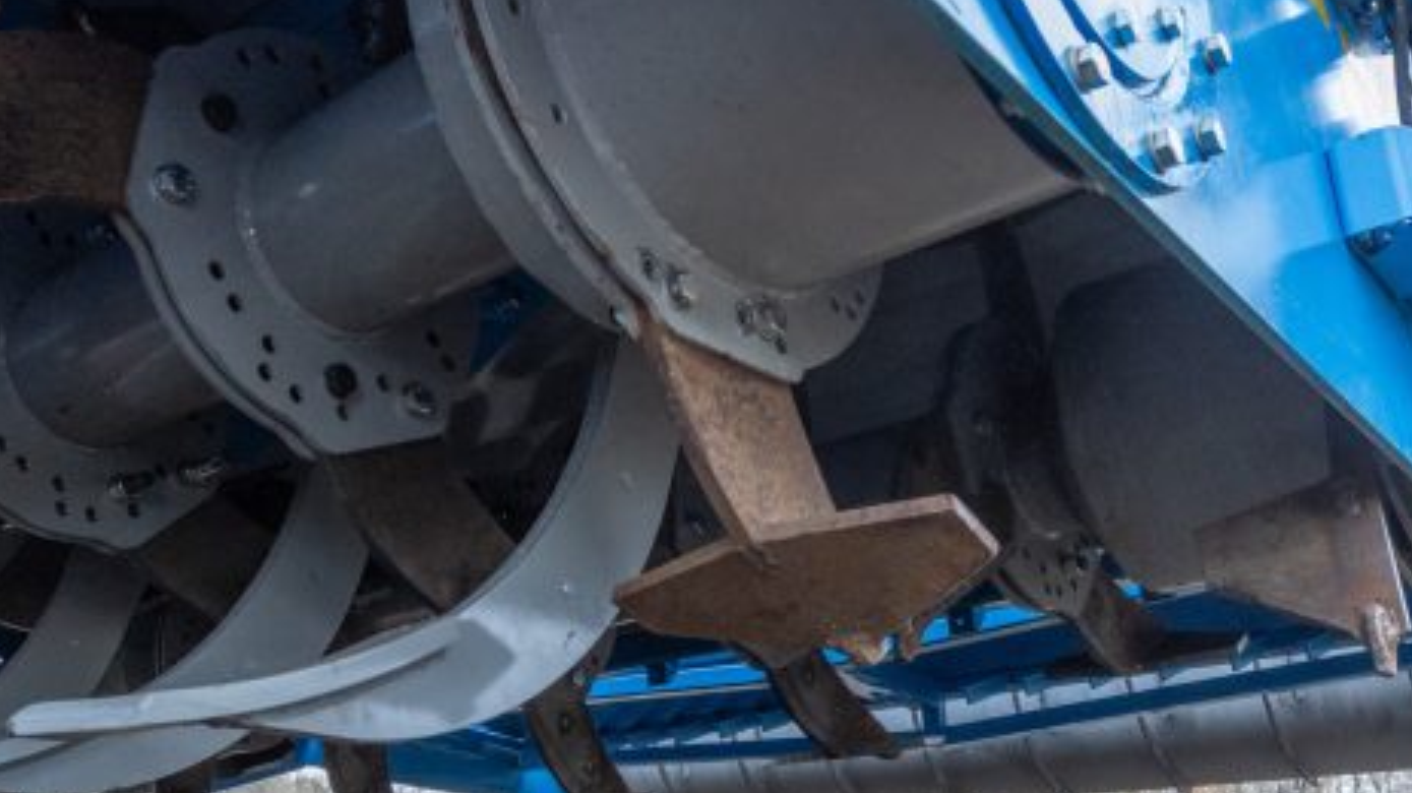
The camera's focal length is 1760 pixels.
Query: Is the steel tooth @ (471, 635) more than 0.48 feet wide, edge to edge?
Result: No
